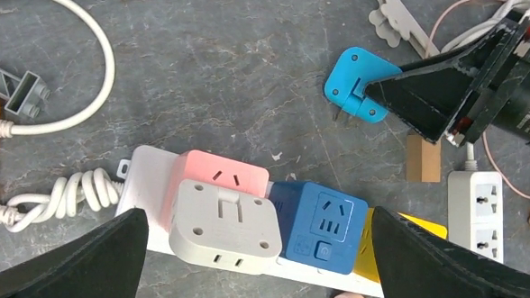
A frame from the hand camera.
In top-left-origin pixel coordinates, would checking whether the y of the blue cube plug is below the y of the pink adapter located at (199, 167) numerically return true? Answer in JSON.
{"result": "no"}
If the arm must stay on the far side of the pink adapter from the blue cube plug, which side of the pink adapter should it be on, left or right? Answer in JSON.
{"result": "left"}
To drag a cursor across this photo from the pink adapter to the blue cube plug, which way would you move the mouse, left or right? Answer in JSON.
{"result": "right"}
